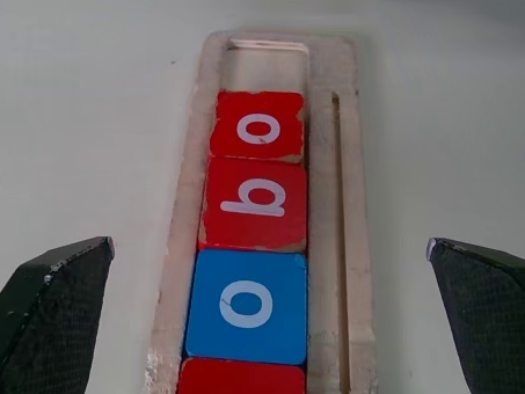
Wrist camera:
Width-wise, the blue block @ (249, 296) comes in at 3 centimetres.
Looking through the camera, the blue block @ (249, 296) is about 12 centimetres away.
